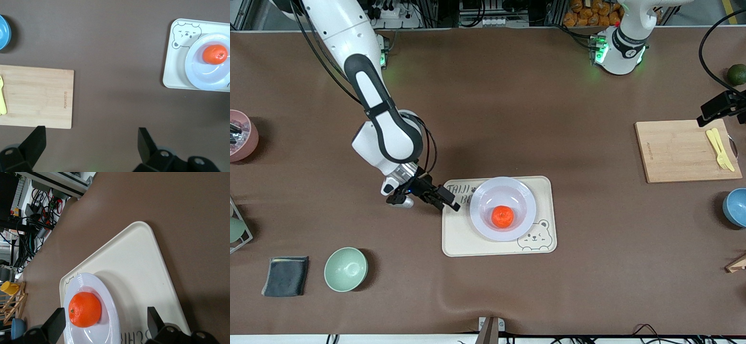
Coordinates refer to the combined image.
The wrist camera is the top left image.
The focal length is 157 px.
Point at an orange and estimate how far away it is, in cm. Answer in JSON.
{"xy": [214, 54], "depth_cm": 55.7}
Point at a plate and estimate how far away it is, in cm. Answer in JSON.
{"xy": [197, 73], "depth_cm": 62.4}
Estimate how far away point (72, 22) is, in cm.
56.5
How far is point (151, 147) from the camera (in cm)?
11.6
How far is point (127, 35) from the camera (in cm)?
58.4
